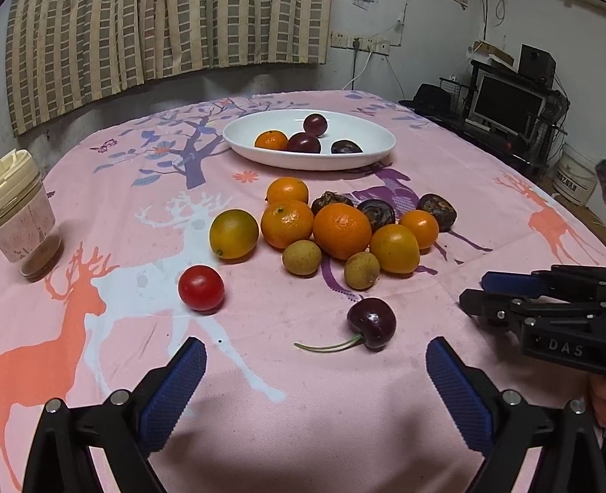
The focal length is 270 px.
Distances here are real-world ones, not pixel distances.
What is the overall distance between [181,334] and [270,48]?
3.565ft

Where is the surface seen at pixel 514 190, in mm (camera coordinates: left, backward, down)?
(-341, -341, -99)

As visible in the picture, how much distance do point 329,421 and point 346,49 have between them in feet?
4.702

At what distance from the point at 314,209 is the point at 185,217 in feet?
0.415

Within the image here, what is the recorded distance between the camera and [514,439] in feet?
0.129

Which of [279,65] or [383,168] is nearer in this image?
[383,168]

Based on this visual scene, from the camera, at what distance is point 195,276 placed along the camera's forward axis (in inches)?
6.48

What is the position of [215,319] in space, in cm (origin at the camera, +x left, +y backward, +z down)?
(5.8, -16.7, 4.7)

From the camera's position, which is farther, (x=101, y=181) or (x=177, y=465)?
(x=101, y=181)

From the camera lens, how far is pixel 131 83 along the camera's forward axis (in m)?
0.704

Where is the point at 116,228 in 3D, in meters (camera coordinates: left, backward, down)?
(0.193, -0.235, -0.022)

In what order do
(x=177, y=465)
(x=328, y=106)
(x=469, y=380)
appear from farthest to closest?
(x=328, y=106) > (x=177, y=465) > (x=469, y=380)

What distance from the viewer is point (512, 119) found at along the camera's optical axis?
1.049 meters

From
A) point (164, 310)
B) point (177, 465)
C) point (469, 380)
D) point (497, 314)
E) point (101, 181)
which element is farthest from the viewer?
point (101, 181)

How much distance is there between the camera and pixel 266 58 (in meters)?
0.927

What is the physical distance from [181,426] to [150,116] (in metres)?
0.744

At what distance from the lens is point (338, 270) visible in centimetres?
20.7

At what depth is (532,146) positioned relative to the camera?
93.7 cm

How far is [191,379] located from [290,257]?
0.374 ft

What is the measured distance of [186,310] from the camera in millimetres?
171

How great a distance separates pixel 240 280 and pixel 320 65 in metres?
1.269

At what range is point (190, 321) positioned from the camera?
0.539ft
